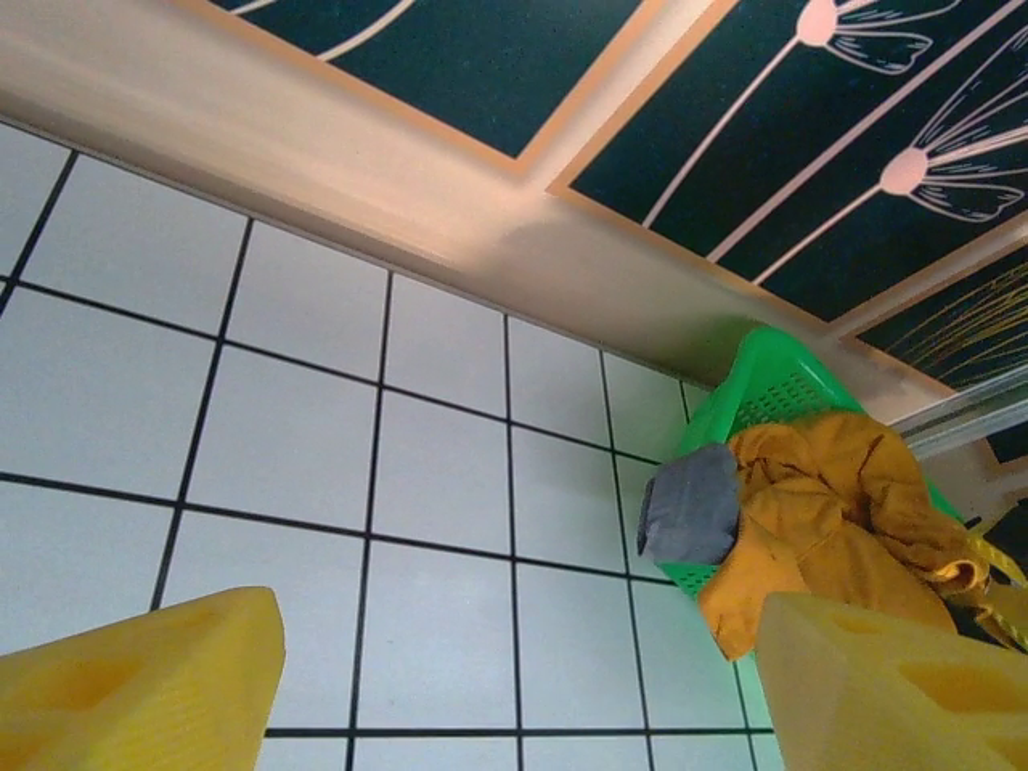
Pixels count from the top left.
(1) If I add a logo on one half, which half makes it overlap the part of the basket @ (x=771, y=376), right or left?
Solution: Right.
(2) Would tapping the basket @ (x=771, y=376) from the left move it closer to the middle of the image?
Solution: No.
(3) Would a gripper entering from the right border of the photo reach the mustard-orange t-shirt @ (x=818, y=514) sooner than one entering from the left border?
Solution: Yes.
